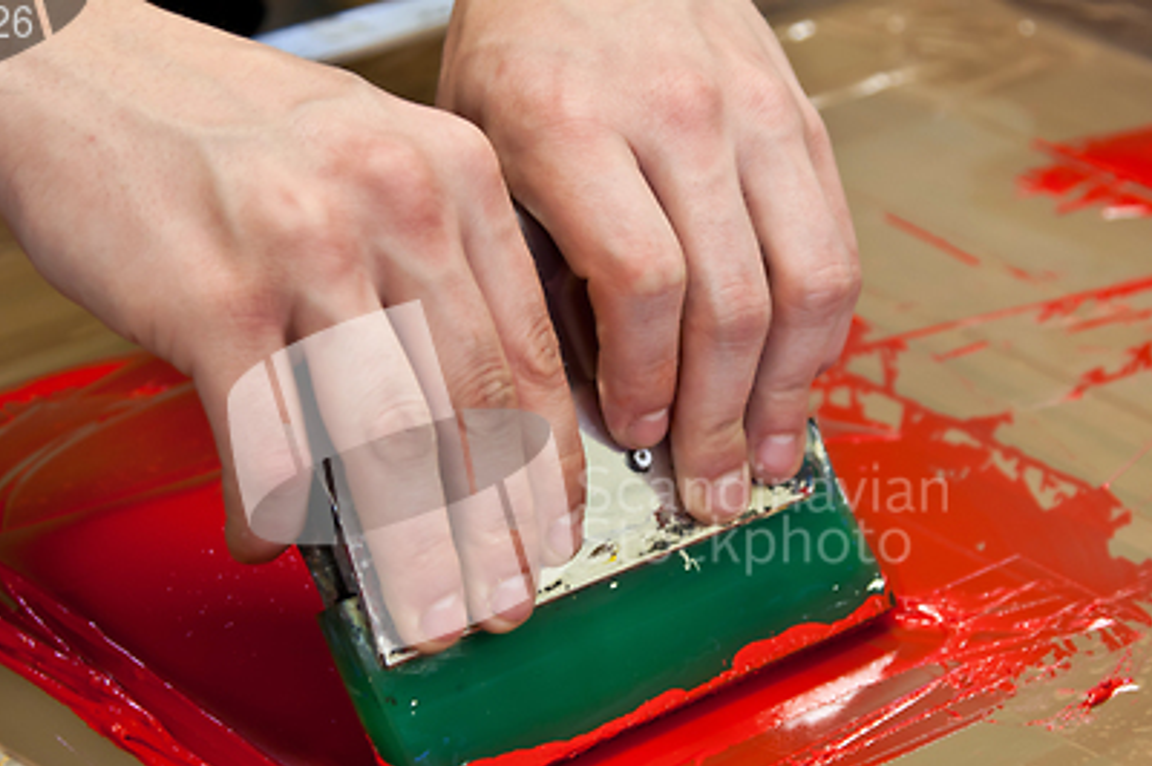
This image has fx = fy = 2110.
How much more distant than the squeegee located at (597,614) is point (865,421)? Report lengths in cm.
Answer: 11.4 cm.
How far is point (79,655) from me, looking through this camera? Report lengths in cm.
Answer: 53.0 cm.
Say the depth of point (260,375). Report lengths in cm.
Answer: 46.0 cm.
